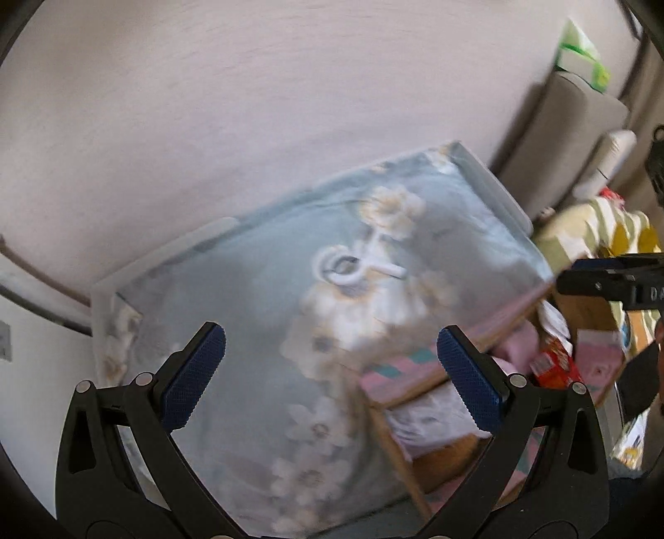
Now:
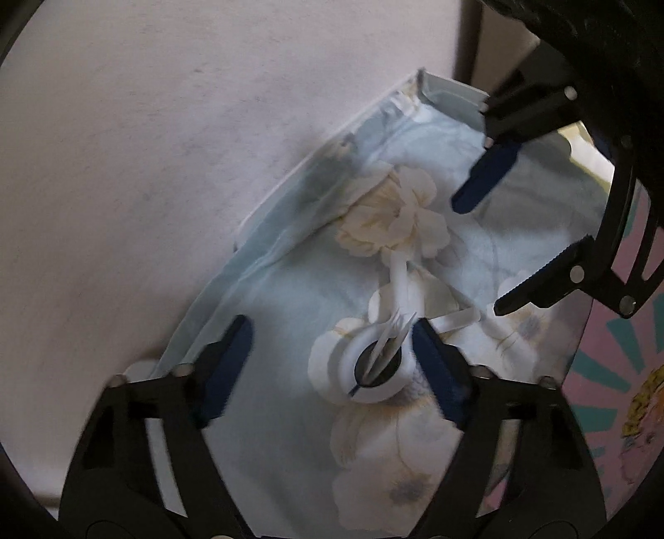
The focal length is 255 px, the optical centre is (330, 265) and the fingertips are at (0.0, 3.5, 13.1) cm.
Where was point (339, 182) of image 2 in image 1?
[373, 184]
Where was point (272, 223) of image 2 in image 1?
[331, 187]
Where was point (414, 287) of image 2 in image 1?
[379, 248]
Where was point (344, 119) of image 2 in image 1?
[391, 153]
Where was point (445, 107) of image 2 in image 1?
[464, 170]
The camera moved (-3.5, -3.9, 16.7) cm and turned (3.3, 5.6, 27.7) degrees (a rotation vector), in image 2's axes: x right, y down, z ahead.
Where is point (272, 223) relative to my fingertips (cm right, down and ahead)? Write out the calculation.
Same point in image 1: (331, 187)
Lens distortion: small
With the camera's turn undone = (331, 187) rotated by (-3.3, -5.6, -27.7) degrees = (274, 216)
Disparity in y = 216 - 223 = -7 px, too small to triangulate
Depth by eye ≈ 18.3 cm
Right of the camera ≈ -4.3 cm
Down from the camera ≈ -3.1 cm
Offset = (right, down, depth) - fingertips = (-4.3, -3.1, 18.3) - (0.0, 3.5, 13.1) = (-4.3, -6.6, 5.2) cm
Would the fingertips close on that exact spot? no
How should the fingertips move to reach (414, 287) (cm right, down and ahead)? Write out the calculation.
Same point in image 1: (379, 248)
Lens distortion: small
With the camera's turn undone = (379, 248) rotated by (-3.3, -5.6, -27.7) degrees = (345, 248)
Disparity in x = 345 - 414 = -69 px
Pixels from centre = 345 - 330 = 15 px
Depth = (focal length * move right - pixels from centre * move ahead) / disparity = (255 * (-3.5) - 15 * 16.7) / (-69) = (-892.5 - 250.5) / (-69) = -1143 / (-69) = 16.6 cm
Right of the camera ≈ 5.6 cm
Down from the camera ≈ 1.5 cm
Offset = (right, down, depth) - fingertips = (5.6, 1.5, 16.6) - (0.0, 3.5, 13.1) = (5.6, -2.0, 3.5) cm
Would the fingertips close on that exact spot? no
